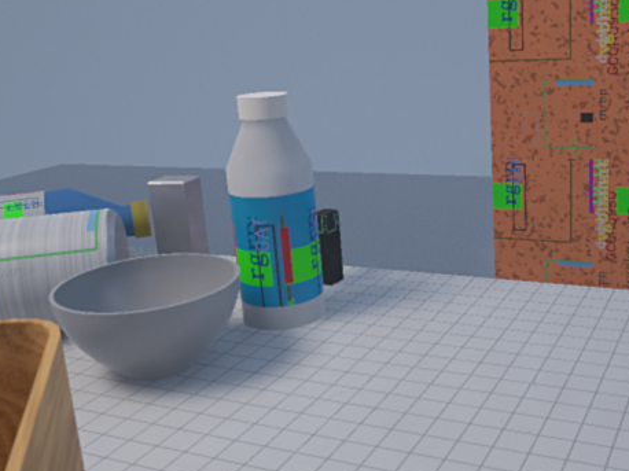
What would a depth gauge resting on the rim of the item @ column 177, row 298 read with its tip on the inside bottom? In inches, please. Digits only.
1.8
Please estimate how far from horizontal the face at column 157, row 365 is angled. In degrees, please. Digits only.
48
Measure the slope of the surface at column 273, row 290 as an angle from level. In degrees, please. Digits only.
90
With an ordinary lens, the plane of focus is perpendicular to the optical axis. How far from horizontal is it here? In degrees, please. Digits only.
75
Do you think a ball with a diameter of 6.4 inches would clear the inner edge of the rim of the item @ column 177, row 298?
no
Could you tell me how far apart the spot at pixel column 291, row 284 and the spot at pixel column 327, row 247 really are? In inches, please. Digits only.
3.0
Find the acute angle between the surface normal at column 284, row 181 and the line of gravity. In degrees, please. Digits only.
90
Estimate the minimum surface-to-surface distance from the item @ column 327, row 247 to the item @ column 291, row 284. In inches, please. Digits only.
1.2
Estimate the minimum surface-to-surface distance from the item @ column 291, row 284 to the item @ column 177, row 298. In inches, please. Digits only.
0.6
